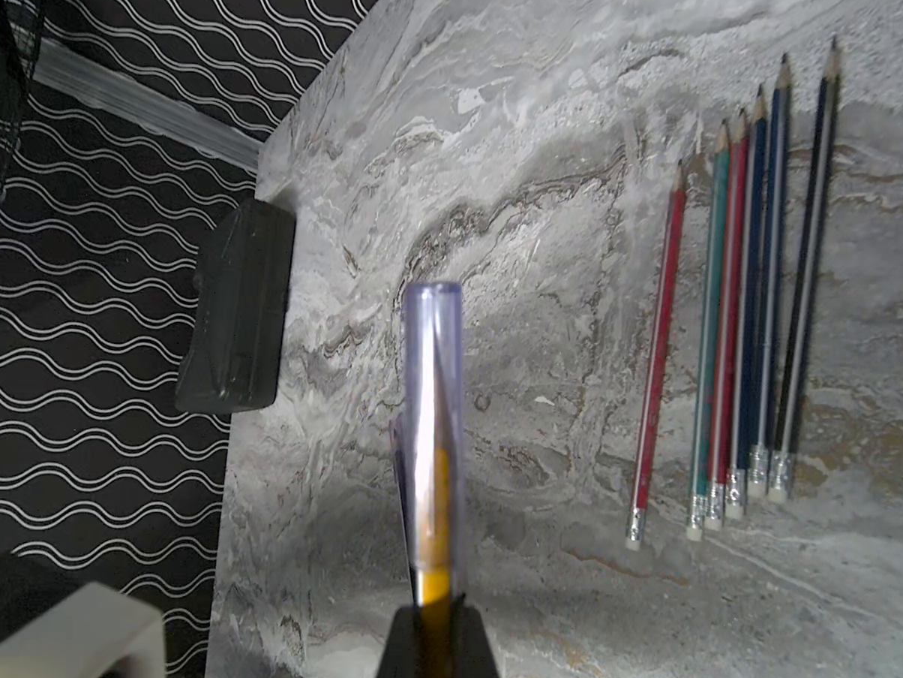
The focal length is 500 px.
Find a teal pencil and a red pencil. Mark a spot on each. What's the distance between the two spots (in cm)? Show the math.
Teal pencil: at (701, 463), depth ≈ 22.6 cm
Red pencil: at (676, 197), depth ≈ 25.8 cm
Gap in the image plane ≈ 12.1 cm
Depth gap = 25.8 − 22.6 = 3.2 cm
Distance = √(gap in the image plane² + depth gap²) = √(12.1² + 3.2²) = 12.5 cm
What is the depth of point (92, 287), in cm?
66.4
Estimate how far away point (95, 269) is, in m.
0.673
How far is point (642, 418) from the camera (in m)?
0.248
